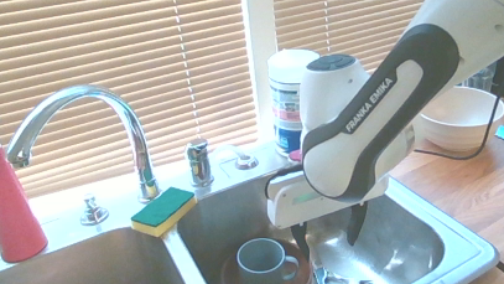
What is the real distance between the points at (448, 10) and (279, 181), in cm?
37.8
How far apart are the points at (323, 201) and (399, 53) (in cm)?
34.8
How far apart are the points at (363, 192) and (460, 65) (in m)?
0.190
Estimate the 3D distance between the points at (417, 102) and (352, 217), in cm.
37.9
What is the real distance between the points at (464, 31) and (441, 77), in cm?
4.9
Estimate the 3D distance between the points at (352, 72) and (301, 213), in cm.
24.5
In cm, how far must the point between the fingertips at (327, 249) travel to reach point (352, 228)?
6.0
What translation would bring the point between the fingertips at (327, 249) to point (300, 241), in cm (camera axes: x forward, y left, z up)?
-5.1, 4.6, 3.1
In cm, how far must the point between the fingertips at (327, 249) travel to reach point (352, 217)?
7.9
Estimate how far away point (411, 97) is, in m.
0.498
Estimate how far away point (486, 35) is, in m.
0.472
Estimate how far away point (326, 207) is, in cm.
77.3
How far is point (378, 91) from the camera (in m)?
0.517
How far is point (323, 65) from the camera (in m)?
0.692
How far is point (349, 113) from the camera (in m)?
0.548
